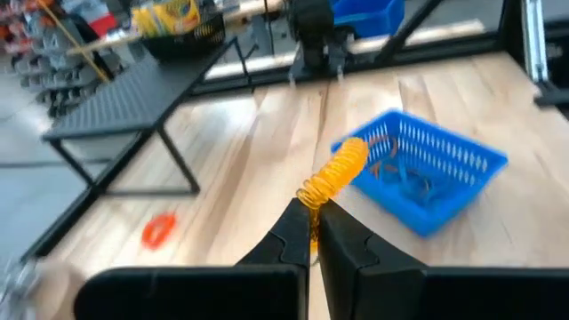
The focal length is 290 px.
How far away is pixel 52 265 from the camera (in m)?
0.365

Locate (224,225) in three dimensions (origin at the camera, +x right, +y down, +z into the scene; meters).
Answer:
(-0.084, 0.084, 0.389)

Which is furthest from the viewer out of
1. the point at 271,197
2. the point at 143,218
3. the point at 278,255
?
the point at 143,218

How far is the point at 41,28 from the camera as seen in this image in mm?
2243

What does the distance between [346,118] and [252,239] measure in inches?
10.58

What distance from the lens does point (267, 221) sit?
37.5 centimetres

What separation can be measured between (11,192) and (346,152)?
3259 millimetres

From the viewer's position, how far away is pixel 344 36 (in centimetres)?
72.7

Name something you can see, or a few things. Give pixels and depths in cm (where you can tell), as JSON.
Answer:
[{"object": "orange rubber band", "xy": [335, 174]}, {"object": "blue tray", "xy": [423, 166], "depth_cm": 37.1}, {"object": "black mesh rack", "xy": [124, 101]}, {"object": "red-orange band", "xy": [159, 228]}]

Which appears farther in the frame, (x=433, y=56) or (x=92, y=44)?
(x=92, y=44)

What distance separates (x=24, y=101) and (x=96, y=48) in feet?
5.954

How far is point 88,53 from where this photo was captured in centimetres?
223.8

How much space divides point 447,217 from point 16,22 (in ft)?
10.740

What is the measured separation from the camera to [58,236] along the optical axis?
1.473ft

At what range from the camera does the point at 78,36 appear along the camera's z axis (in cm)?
213.6

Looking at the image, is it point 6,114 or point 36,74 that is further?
point 6,114

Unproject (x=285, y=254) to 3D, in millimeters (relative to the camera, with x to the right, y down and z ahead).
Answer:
(0, 21, 64)

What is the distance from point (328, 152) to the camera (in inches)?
17.63
